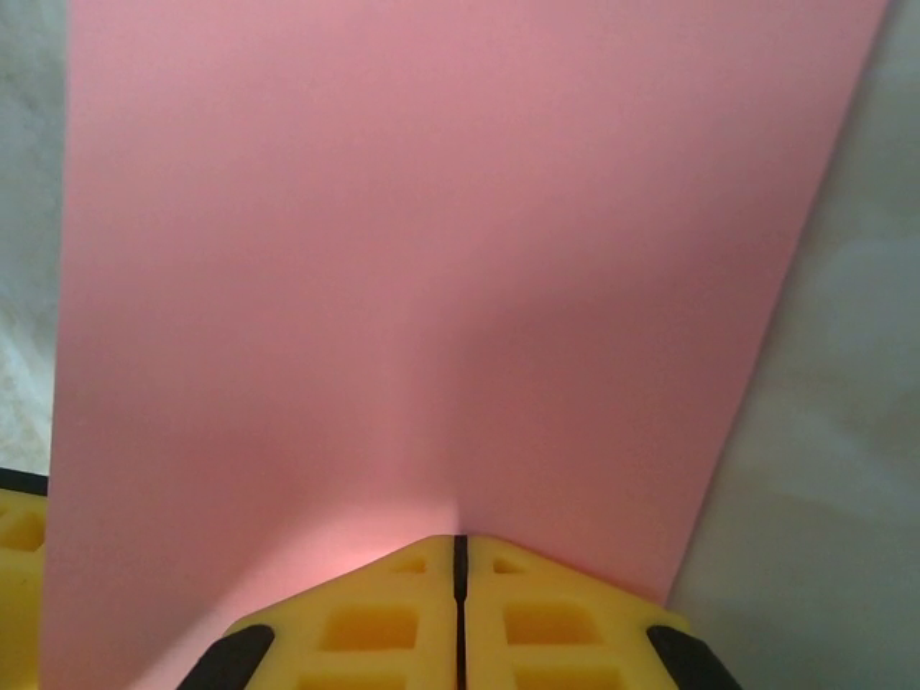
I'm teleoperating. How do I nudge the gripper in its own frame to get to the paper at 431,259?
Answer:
0.4 cm to the left / 5.0 cm up / 0.6 cm forward
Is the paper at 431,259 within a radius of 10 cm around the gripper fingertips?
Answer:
Yep
